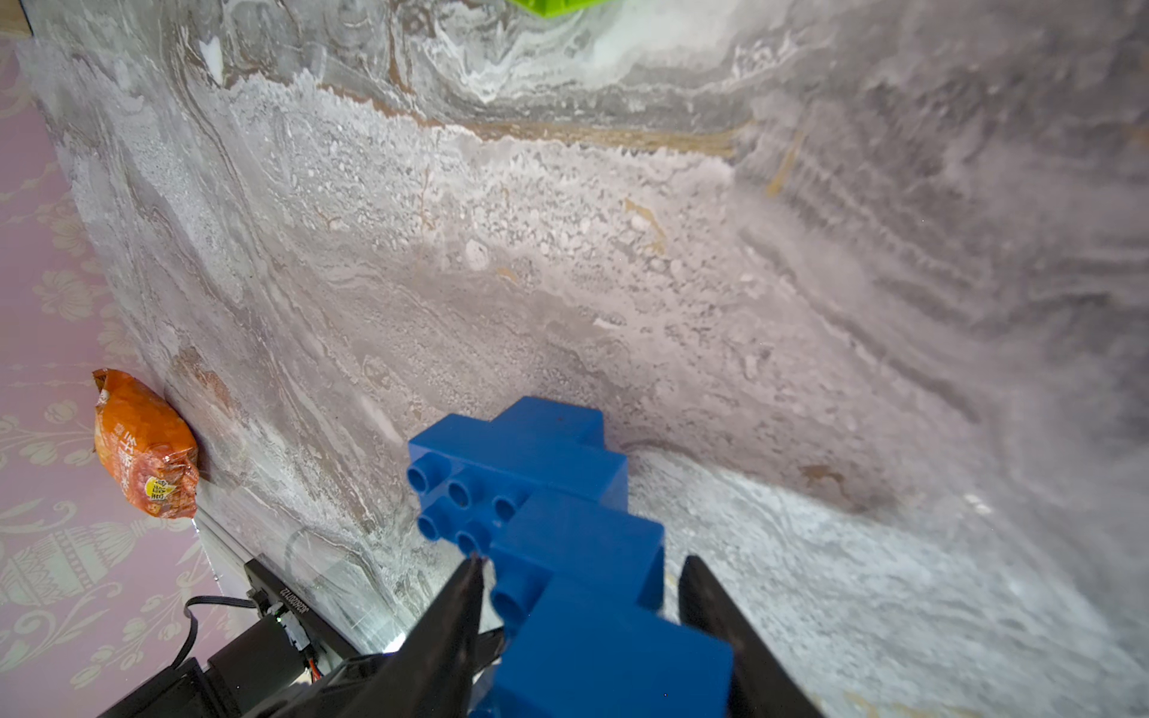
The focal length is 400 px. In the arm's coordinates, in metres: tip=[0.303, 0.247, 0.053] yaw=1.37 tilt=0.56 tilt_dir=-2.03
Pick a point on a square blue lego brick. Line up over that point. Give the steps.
Square blue lego brick: at (596, 659)
Spot straight below the gripper: (647, 480)
Offset right in the image ≈ 0.016 m (as if seen from straight overhead; perspective puts the point's pixel left of the landing spot)
Offset up in the image ≈ 0.015 m (as if seen from straight overhead; perspective puts the point's pixel below the landing spot)
Image right, in the arm's axes = (cos(yaw), sin(yaw)) = (cos(1.37), sin(1.37)) = (0.199, 0.980)
Image up, in the arm's axes = (-sin(yaw), cos(yaw)) = (-0.980, 0.199)
Move = offset right × image right + offset up × image up = 0.016 × (0.199, 0.980) + 0.015 × (-0.980, 0.199) = (-0.012, 0.019) m
New position = tip + move = (0.303, 0.247) + (-0.012, 0.019) = (0.291, 0.266) m
Distance to move = √((-0.012)² + 0.019²) = 0.022 m
Lined up before the move (within 0.02 m)? 0.022 ≥ 0.02, so no
